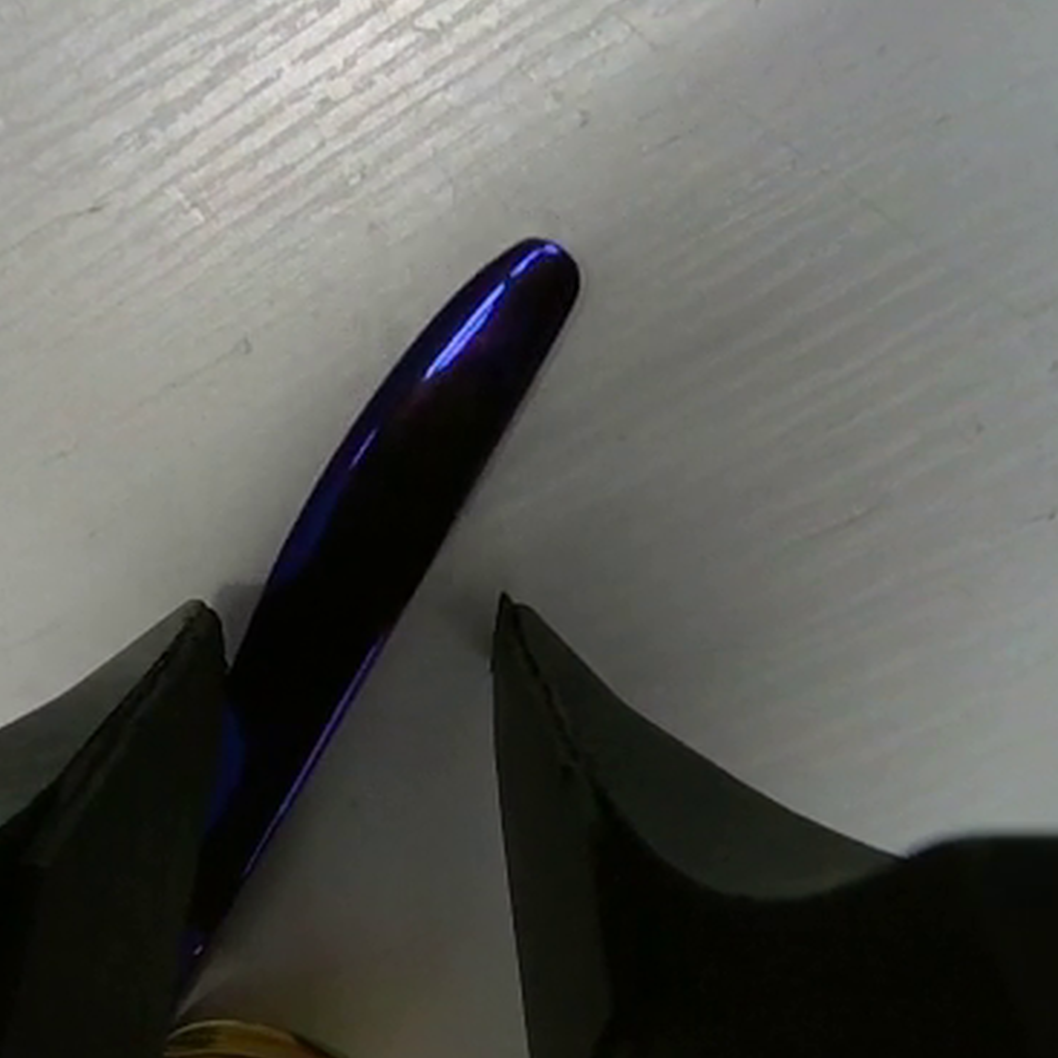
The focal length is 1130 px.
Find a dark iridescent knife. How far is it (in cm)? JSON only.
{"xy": [384, 505], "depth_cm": 14.1}
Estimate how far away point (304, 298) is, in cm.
14.0
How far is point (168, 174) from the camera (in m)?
0.137
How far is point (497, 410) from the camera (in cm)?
13.8
